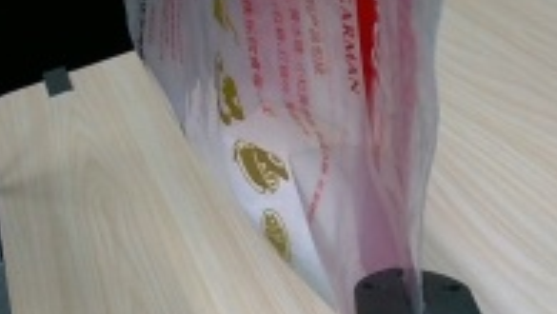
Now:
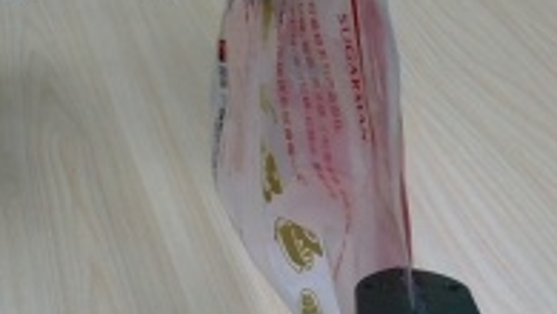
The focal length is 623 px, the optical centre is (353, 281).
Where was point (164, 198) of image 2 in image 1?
[194, 230]
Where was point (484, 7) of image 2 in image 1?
[478, 26]
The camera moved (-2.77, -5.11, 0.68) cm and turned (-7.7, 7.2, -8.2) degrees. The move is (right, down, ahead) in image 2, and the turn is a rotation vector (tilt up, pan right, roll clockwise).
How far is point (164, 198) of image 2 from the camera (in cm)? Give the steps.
Same point in image 1: (194, 230)
Lens distortion: small
Without the rotation = (194, 230) rotated by (7.7, -7.2, 8.2) degrees = (119, 111)
Shift in y = 111 − 198 = -87 px
Pixels from centre = 111 − 281 = -170 px
Depth = (focal length × move down − pixels from centre × move ahead) / shift = (623 × (-5.11) − (-170) × 0.68) / (-87) = (-3183.53 − (-115.6)) / (-87) = -3067.93 / (-87) = 35.3 cm
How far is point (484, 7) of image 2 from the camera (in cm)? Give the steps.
Same point in image 1: (478, 26)
Lens distortion: small
Without the rotation = (478, 26) rotated by (7.7, -7.2, 8.2) degrees = (446, -55)
Shift in y = -55 − 7 = -62 px
Pixels from centre = -55 − 281 = -336 px
Depth = (focal length × move down − pixels from centre × move ahead) / shift = (623 × (-5.11) − (-336) × 0.68) / (-62) = (-3183.53 − (-228.48)) / (-62) = -2955.05 / (-62) = 47.7 cm
